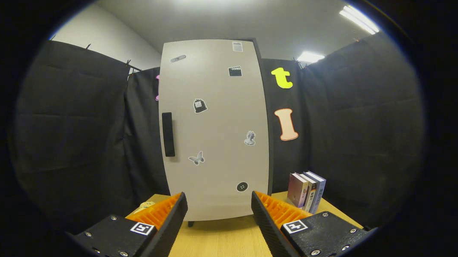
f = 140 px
The real width of the cabinet is roughly 13.4 in.
The estimated depth of the dark vertical handle from the camera is 15.9 in.
The distance separating the dark vertical handle seen at (168, 134) and the cabinet seen at (214, 129) is roughly 5.6 in.
